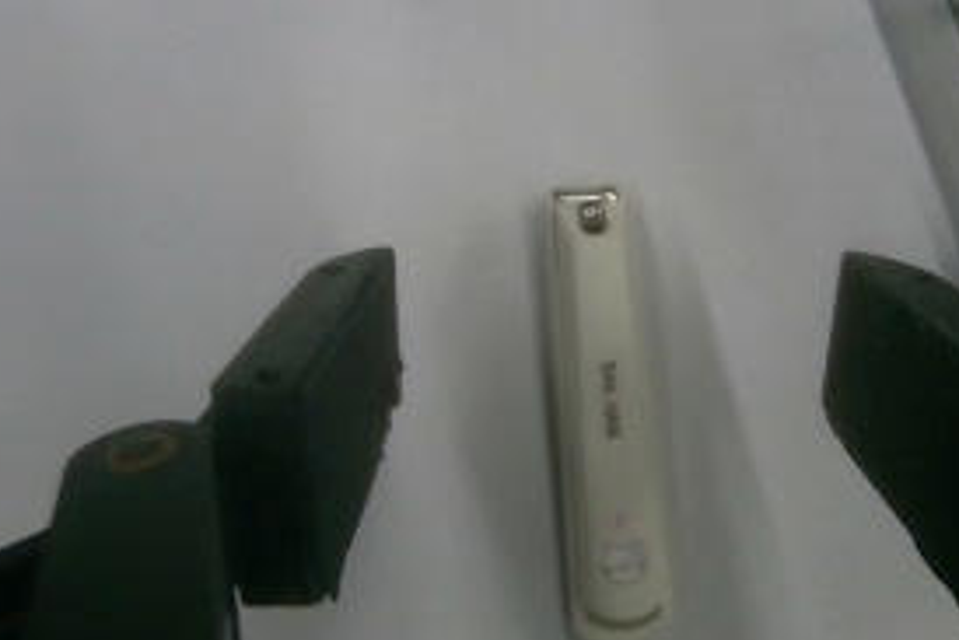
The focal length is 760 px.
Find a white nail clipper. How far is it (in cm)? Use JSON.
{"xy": [603, 393], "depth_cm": 11.7}
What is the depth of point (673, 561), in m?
0.12
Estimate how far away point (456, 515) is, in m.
0.12
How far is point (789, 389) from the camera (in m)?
0.13
